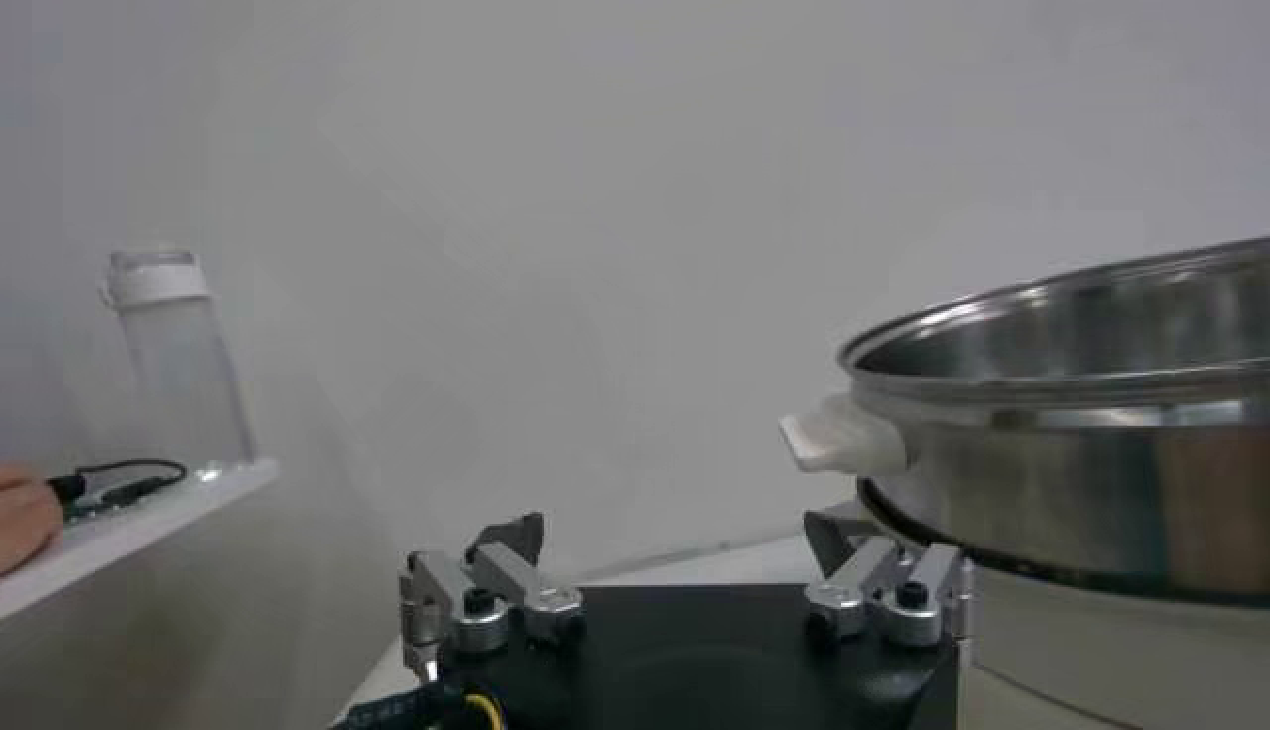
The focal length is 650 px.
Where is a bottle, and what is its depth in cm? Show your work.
Location: (155, 292)
Opposite edges: (144, 252), (212, 472)
Size in the image = sqrt((212 - 144)^2 + (472 - 252)^2) = 230 px
Real size ≈ 19.9 cm
Depth = focal length * real size / size in the image = 650 * 19.9 / 230 = 56.2 cm
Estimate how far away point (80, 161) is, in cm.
65.0
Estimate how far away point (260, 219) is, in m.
0.648
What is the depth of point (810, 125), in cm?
61.7
